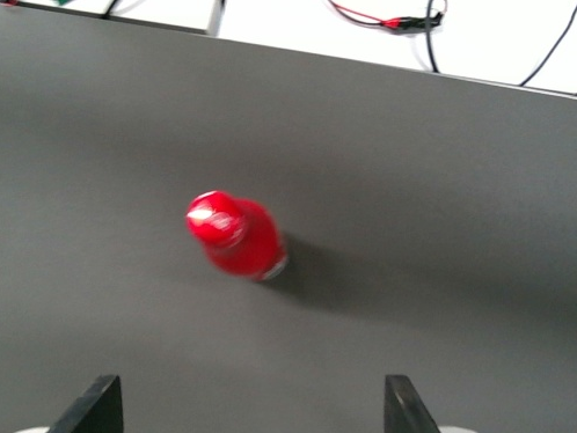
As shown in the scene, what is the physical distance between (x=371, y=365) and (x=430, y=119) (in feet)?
0.761

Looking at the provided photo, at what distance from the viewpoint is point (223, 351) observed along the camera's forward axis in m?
0.397

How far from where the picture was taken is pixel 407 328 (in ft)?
1.285

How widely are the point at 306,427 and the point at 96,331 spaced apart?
0.209 meters

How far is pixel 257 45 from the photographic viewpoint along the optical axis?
1.464 ft

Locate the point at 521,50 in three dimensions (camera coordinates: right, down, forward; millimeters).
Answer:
(224, -160, 436)

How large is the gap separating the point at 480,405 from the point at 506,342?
5.9cm

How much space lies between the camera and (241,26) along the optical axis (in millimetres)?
461

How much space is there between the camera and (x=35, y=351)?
404 millimetres

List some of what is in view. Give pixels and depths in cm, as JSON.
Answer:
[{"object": "coke bottle", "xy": [236, 236], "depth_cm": 23.8}]

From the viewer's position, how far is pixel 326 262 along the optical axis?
1.332 ft

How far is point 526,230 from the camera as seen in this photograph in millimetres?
402

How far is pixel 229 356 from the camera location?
0.395 m

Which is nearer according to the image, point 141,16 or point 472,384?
point 472,384

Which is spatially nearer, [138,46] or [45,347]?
[45,347]

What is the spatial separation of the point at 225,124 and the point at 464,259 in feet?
0.835

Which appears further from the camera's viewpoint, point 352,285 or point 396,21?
point 396,21

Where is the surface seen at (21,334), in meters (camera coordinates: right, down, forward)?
(-0.252, 0.111, 0.408)
